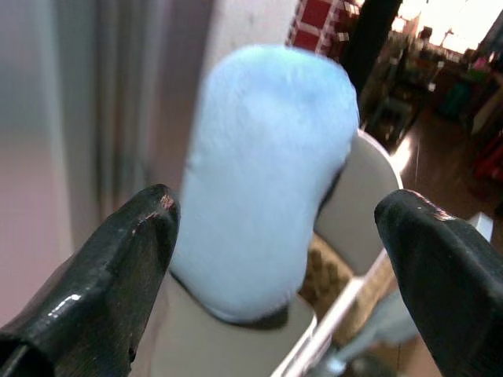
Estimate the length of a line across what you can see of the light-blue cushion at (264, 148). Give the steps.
True size ≈ 47.4 cm
Endpoints: (207, 309), (300, 50)
Size in pixels = sqrt((300 - 207)^2 + (309 - 50)^2) = 275 px
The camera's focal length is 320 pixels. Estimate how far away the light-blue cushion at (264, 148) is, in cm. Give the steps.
Depth = focal length * true size / size in pixels = 320 * 47.4 / 275 = 55.2 cm
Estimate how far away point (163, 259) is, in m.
0.09
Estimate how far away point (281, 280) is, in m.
0.51
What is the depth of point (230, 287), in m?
0.53
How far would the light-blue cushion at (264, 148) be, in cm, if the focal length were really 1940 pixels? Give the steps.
Depth = focal length * true size / size in pixels = 1940 * 47.4 / 275 = 334.4 cm
